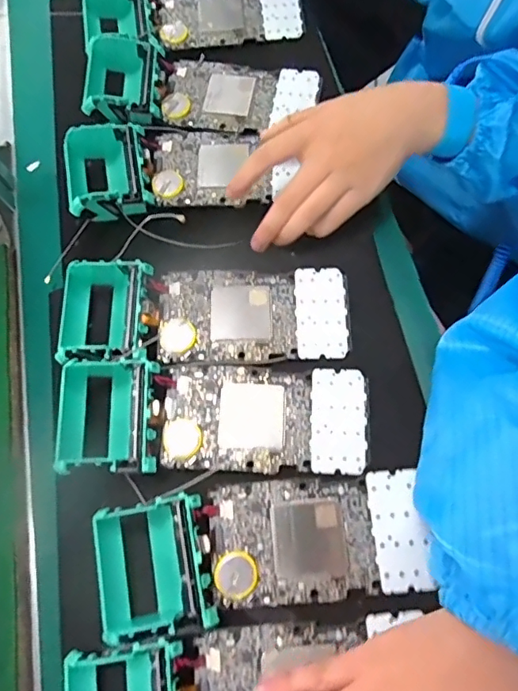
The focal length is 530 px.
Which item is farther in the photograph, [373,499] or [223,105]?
[223,105]

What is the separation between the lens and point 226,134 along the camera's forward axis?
0.43m

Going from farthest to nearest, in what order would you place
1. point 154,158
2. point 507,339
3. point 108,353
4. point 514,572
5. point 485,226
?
point 485,226 → point 154,158 → point 108,353 → point 507,339 → point 514,572

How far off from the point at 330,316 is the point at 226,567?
0.17 m

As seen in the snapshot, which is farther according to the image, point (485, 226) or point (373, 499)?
point (485, 226)

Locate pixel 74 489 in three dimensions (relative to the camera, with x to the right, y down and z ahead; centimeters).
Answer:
(-12.8, 10.0, 36.8)

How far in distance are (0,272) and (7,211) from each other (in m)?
0.06

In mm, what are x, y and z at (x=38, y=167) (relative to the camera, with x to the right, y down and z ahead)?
(-198, -160, 475)

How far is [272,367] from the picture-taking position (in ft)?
1.16

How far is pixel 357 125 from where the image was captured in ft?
1.18

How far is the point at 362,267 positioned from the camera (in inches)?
14.84

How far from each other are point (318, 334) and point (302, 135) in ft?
0.46

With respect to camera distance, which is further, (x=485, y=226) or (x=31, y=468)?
(x=485, y=226)

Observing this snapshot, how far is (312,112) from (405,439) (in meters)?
0.23

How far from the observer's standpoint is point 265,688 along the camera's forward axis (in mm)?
276

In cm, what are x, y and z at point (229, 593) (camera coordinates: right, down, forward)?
(-1.7, 13.9, 29.6)

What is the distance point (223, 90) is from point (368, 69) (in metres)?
0.40

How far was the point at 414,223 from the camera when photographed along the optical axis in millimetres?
605

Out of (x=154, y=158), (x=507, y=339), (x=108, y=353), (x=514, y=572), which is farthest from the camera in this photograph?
(x=154, y=158)

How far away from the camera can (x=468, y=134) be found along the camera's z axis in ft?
1.19

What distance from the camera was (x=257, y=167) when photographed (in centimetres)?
37.7

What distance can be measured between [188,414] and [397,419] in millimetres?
133

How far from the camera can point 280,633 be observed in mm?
291
